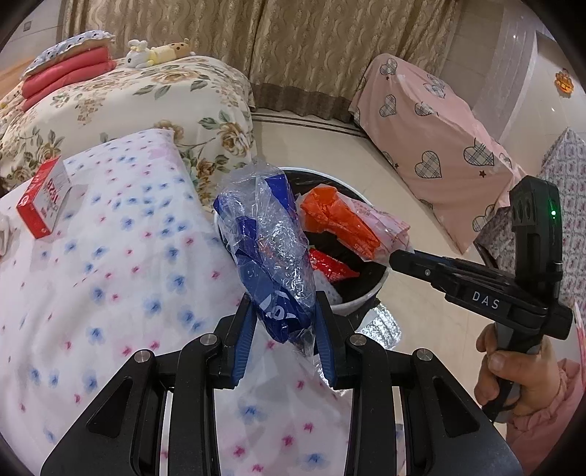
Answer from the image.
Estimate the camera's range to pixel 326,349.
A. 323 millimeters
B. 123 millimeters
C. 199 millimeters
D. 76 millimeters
D
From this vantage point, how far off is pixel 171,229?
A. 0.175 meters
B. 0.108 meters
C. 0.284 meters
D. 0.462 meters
A
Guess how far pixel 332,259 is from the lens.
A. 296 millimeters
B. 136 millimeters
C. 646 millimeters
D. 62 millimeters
A
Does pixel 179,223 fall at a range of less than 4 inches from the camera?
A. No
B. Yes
A
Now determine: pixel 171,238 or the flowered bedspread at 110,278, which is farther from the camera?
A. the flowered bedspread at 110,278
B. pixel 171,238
B
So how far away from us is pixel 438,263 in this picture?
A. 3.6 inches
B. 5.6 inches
B
